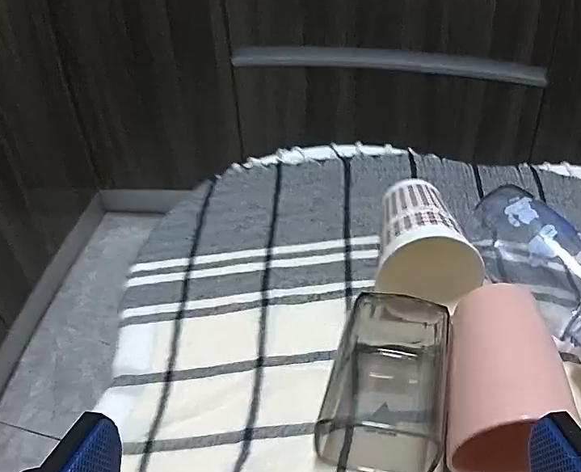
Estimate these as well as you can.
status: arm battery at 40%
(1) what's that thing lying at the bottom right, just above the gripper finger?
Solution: it's a pink cup lying on its side.
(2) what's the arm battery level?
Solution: 40%
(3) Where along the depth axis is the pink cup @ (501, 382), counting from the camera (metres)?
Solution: I'd say 0.229 meters.
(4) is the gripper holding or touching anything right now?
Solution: no, the gripper doesn't seem to be holding anything.
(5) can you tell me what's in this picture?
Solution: a few cups, including a clear glass one, a pink one and a patterned paper one, are lying on a checked cloth in front of dark wood-look panels, with two blue gripper tips at the bottom corners.
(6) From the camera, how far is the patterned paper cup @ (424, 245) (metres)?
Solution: I'd say 0.304 meters.
